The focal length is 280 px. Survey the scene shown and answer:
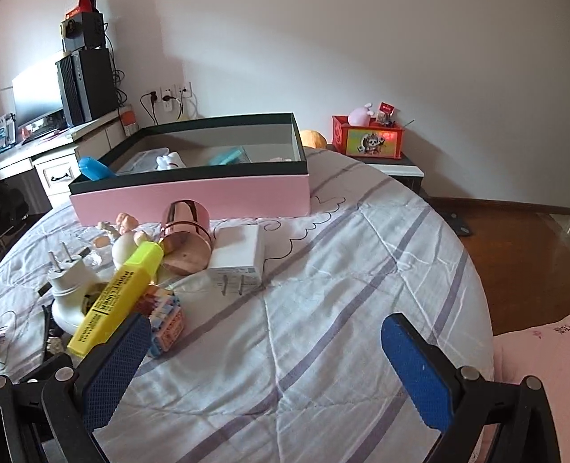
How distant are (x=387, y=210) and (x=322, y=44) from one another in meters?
1.251

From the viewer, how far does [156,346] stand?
0.477ft

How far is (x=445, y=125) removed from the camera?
136.2 centimetres

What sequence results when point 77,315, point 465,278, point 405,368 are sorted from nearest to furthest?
point 405,368 → point 77,315 → point 465,278

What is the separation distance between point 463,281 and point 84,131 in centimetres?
129.9

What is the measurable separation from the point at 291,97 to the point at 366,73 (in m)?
0.423

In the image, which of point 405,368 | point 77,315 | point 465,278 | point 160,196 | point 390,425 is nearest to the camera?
point 405,368

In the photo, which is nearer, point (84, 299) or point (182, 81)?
point (84, 299)

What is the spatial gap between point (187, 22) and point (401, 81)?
1154mm

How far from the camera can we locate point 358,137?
1.219 metres

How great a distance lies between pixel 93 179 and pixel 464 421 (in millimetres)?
344

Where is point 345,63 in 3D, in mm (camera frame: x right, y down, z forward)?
(325, -855, 1192)

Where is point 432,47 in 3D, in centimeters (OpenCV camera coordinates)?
(83.5, -101.2, 110.8)

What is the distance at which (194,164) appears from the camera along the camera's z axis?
399mm

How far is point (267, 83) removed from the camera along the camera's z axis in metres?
1.248

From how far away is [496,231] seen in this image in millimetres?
1466

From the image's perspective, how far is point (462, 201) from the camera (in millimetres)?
1655

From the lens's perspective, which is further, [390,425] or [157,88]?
[157,88]

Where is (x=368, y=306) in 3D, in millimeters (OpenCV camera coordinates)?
(59, 51, 181)

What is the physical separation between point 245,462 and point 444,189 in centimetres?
190.2

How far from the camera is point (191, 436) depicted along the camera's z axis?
0.108 m

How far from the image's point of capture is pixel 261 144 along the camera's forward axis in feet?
1.518

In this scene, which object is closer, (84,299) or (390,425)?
(390,425)
